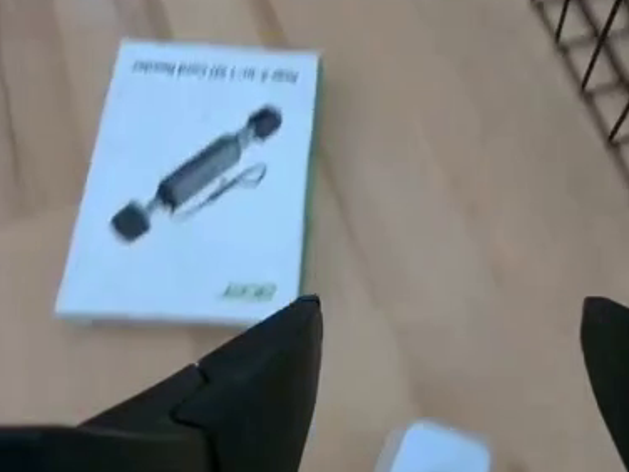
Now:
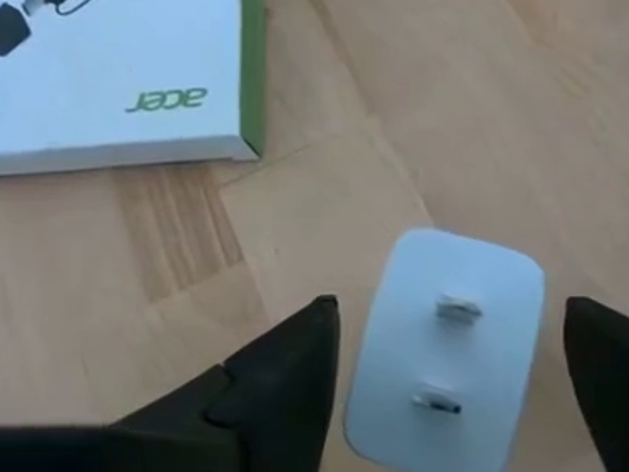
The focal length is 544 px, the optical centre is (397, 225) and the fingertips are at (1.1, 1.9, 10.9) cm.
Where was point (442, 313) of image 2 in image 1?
out of view
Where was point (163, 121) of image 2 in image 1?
[244, 305]
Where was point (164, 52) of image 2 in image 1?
[247, 255]
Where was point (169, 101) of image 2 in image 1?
[249, 291]
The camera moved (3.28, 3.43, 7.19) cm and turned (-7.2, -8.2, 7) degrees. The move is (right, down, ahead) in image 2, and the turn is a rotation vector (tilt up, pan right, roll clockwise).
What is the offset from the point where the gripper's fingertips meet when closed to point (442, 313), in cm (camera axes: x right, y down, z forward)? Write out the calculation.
Match in image 1: out of view, so can't triangulate
Estimated depth ~ 8.9 cm
Right of the camera = (x - centre x) * depth / focal length = (442 - 397) * 8.9 / 544 = 0.7 cm
Down from the camera = (y - centre y) * depth / focal length = (313 - 225) * 8.9 / 544 = 1.4 cm
From the fingertips = (right, down, depth) - fingertips = (0.7, 1.4, 8.9) - (1.1, 1.9, 10.9) = (-0.4, -0.5, -2.0) cm
Between the fingers? maybe
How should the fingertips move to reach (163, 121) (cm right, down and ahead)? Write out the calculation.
Match in image 1: (244, 305)
Lens distortion: small
With the camera's turn undone = (244, 305) rotated by (7.2, 8.2, -7) degrees = (333, 248)
Disparity in x = 333 - 163 = 170 px
Pixels from centre = 333 - 397 = -64 px
Depth = (focal length * move right - pixels from centre * move ahead) / disparity = (544 * 3.28 - (-64) * 7.19) / 170 = (1784.32 - (-460.16)) / 170 = 2244.48 / 170 = 13.2 cm
Right of the camera = (x - centre x) * depth / focal length = (163 - 397) * 13.2 / 544 = -5.7 cm
Down from the camera = (y - centre y) * depth / focal length = (121 - 225) * 13.2 / 544 = -2.5 cm
From the fingertips = (right, down, depth) - fingertips = (-5.7, -2.5, 13.2) - (1.1, 1.9, 10.9) = (-6.8, -4.4, 2.3) cm
Between the fingers? no
